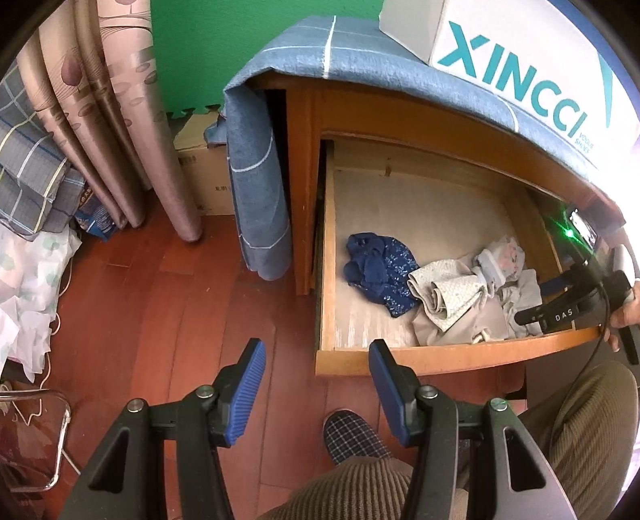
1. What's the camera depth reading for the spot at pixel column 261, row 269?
approximately 34.9 cm
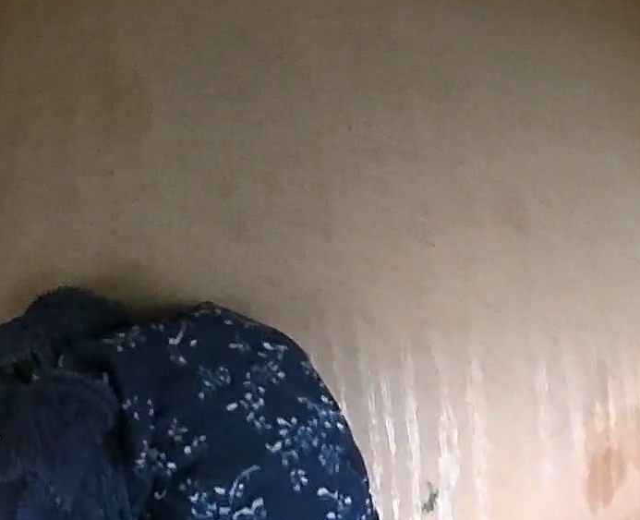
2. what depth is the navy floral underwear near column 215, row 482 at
approximately 10.7 cm
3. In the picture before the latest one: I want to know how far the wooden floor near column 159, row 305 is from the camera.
approximately 51.2 cm
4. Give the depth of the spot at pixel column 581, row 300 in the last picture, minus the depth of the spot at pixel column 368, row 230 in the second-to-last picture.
-15.7 cm
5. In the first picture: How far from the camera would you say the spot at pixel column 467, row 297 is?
approximately 22.8 cm
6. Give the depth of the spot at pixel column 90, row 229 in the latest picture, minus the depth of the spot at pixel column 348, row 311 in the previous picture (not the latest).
-13.1 cm
